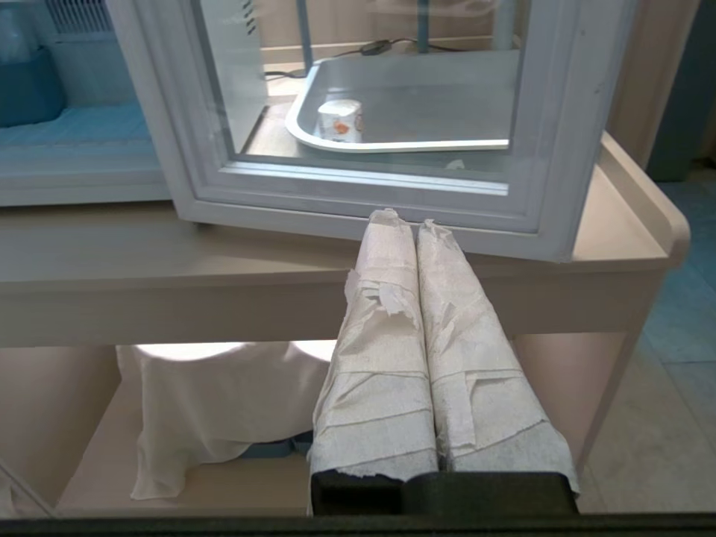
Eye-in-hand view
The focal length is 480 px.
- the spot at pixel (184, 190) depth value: 46.6 centimeters
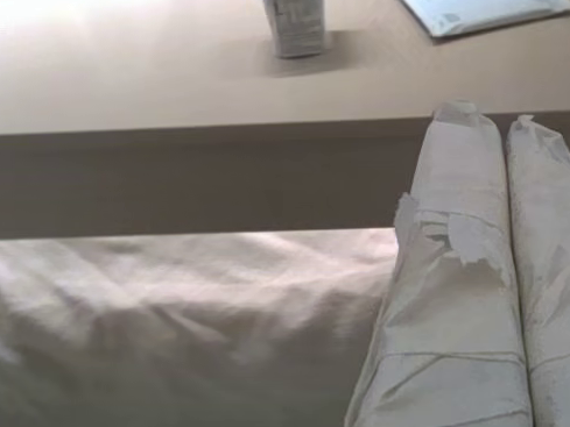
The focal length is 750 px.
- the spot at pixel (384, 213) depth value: 55.6 centimeters
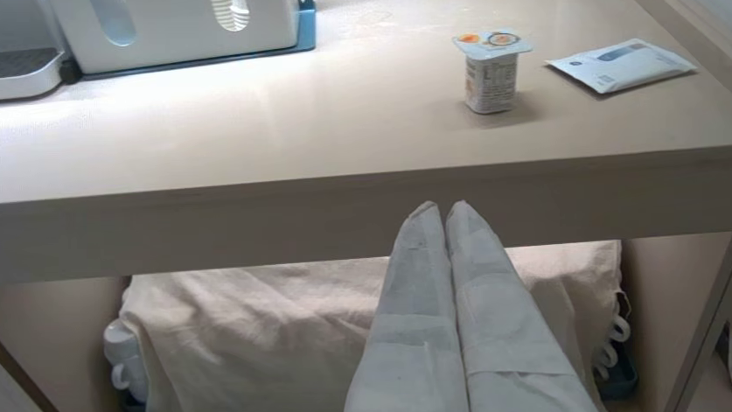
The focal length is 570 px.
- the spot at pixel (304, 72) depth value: 70.1 centimeters
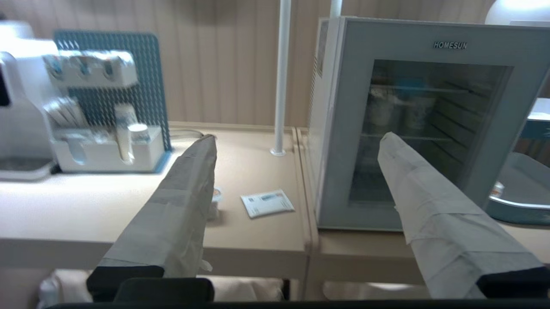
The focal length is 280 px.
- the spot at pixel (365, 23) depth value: 47.0 centimeters
